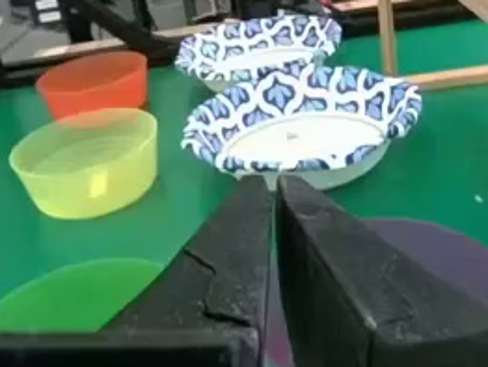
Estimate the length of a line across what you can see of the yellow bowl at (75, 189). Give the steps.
Physical size ≈ 10.7 cm
Edge pixels: (23, 183), (155, 146)
Size in pixels = √((155 - 23)² + (183 - 146)²) = 137 px
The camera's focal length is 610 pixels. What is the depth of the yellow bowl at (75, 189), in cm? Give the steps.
Depth = focal length · physical size / size in pixels = 610 · 10.7 / 137 = 47.6 cm
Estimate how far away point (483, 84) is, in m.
0.567
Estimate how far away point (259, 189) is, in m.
0.099
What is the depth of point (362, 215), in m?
0.408
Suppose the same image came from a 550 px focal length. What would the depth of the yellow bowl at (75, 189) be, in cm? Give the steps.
Depth = focal length · physical size / size in pixels = 550 · 10.7 / 137 = 43.0 cm
